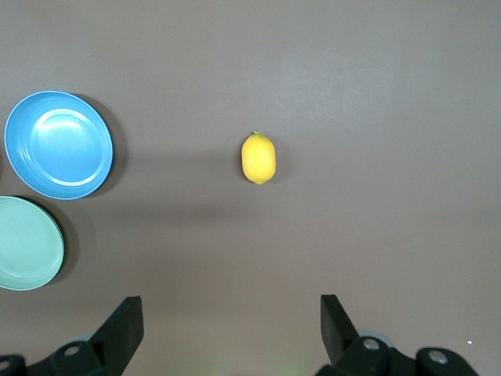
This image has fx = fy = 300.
finger alignment to the lemon (cm; use signs: + is right and down): (2.4, -8.6)
the lemon forward separation from the gripper tips along the gripper's pointing direction (cm): 34.8
